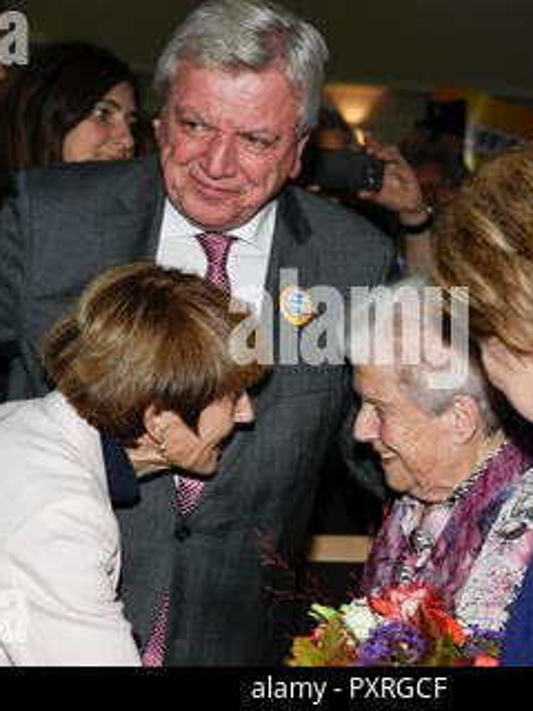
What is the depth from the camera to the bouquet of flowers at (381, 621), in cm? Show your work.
Edges: (292, 639), (501, 639)
Actual size parallel to the image plane ≈ 31.8 cm
Size in the image = 501 − 292 = 209 px
Focal length ≈ 1110 px
Distance = focal length × actual size / size in the image = 1110 × 31.8 / 209 = 168.9 cm
